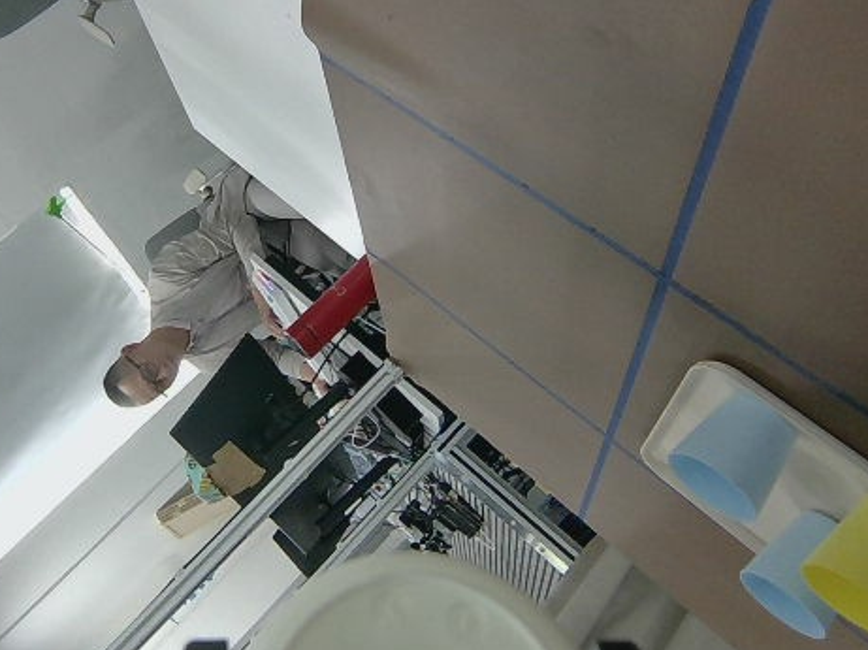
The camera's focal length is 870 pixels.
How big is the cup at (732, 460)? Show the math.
Real size ≈ 9.8 cm
Endpoints: (701, 499), (774, 410)
Apparent size = √((774 - 701)² + (499 - 410)²) = 115 px
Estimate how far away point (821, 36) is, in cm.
43.3
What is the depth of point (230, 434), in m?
2.282
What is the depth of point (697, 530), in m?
1.020
